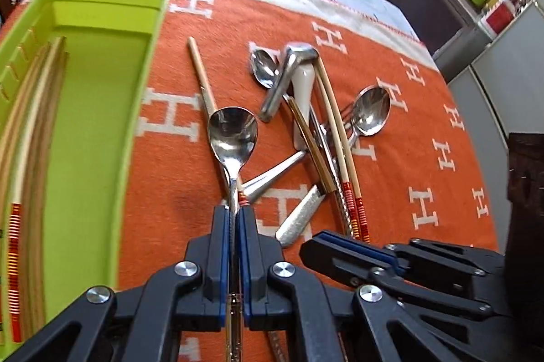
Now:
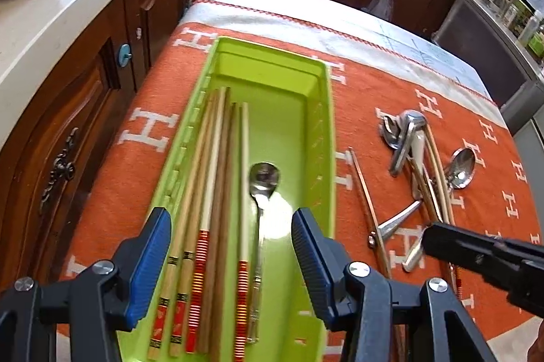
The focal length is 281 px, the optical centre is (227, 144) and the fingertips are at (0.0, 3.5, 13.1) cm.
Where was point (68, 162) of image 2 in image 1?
out of view
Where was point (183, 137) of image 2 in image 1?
out of view
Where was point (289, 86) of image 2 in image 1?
[131, 26]
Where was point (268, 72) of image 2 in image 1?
[104, 14]
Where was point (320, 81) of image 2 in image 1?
[158, 13]
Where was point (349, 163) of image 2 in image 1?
[197, 108]
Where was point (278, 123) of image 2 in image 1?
[109, 69]
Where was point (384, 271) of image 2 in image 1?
[245, 248]
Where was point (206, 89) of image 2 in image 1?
[24, 43]
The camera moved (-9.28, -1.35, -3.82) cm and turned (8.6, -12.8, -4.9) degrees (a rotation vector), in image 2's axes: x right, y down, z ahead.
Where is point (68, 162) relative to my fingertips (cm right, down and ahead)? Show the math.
Same point in image 1: out of view, so can't triangulate
Depth by eye ≈ 29.8 cm
Right of the camera ≈ -19.0 cm
Down from the camera ≈ 2.1 cm
From the fingertips = (right, down, depth) − fingertips = (-19.0, 2.1, 29.8) − (0.0, 3.5, 13.1) = (-19.0, -1.4, 16.7) cm
Would closing now pinch that exact spot? no
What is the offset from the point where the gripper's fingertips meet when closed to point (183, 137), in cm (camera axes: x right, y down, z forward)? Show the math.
Same point in image 1: out of view, so can't triangulate
Depth by eye ≈ 20.6 cm
Right of the camera = (x − centre x) × depth / focal length = (183 − 227) × 20.6 / 281 = -3.2 cm
Down from the camera = (y − centre y) × depth / focal length = (137 − 144) × 20.6 / 281 = -0.5 cm
From the fingertips = (right, down, depth) − fingertips = (-3.2, -0.5, 20.6) − (0.0, 3.5, 13.1) = (-3.2, -4.0, 7.5) cm
Would closing now pinch that exact spot? no
